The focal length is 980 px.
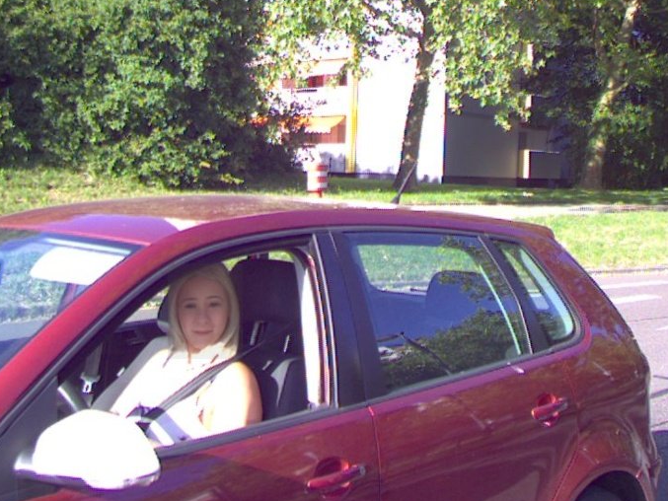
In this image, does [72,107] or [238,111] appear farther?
[238,111]

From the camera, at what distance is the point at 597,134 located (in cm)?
3676

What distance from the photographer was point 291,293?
162 inches

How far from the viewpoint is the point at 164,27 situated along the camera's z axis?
21.9 m

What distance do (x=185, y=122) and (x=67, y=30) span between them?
3.38 metres

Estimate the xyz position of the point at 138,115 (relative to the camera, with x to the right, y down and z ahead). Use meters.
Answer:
(-4.50, -2.97, 21.97)

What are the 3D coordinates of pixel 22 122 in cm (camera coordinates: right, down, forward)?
(-720, -282, 2178)

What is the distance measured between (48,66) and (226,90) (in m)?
4.34

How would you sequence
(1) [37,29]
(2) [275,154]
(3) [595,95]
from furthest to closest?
(3) [595,95], (2) [275,154], (1) [37,29]

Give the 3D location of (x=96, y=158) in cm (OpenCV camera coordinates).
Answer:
(-534, -198, 2141)

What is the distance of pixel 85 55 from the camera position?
852 inches

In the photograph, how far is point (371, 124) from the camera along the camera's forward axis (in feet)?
157

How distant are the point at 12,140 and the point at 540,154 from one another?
116 feet

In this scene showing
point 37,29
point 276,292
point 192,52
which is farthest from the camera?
point 192,52

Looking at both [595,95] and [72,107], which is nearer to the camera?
[72,107]

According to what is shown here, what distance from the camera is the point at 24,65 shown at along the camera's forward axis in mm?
21205

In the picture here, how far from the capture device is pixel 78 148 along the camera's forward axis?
21385mm

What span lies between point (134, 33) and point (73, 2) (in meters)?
1.65

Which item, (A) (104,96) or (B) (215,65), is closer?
(A) (104,96)

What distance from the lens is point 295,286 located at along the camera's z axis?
4.00m

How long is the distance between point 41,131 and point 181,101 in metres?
3.20

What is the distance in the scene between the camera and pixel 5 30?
20988mm

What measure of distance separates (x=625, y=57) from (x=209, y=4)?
1890 centimetres
